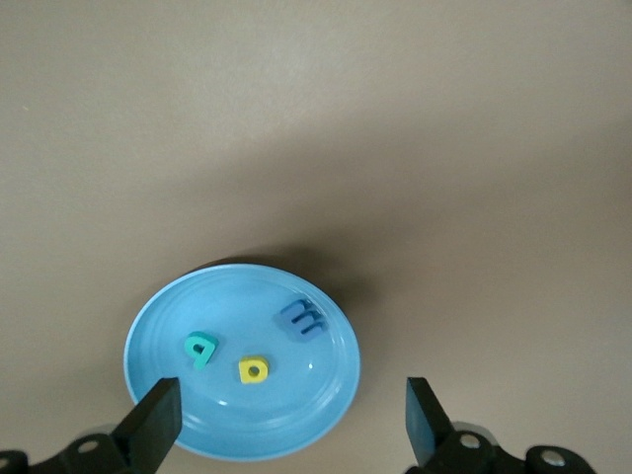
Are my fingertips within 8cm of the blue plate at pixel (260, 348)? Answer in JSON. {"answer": false}
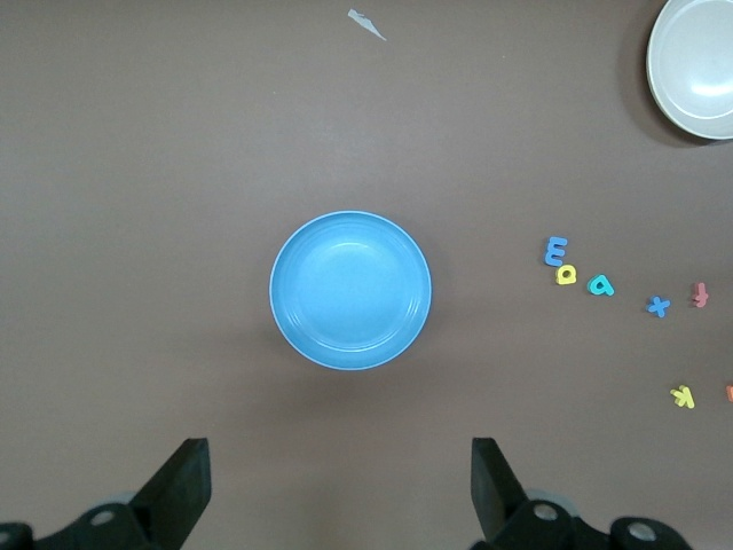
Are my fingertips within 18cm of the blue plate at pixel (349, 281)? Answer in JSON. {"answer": false}
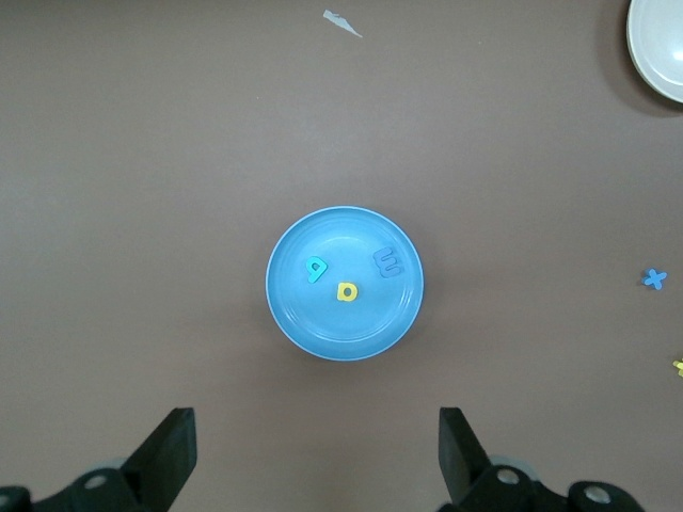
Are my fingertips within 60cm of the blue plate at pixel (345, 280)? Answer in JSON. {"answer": true}
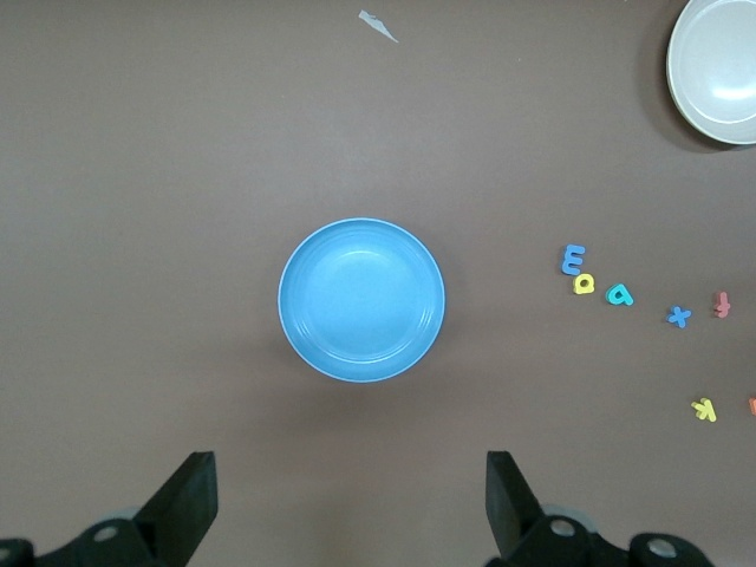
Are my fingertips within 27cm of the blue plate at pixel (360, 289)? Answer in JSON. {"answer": false}
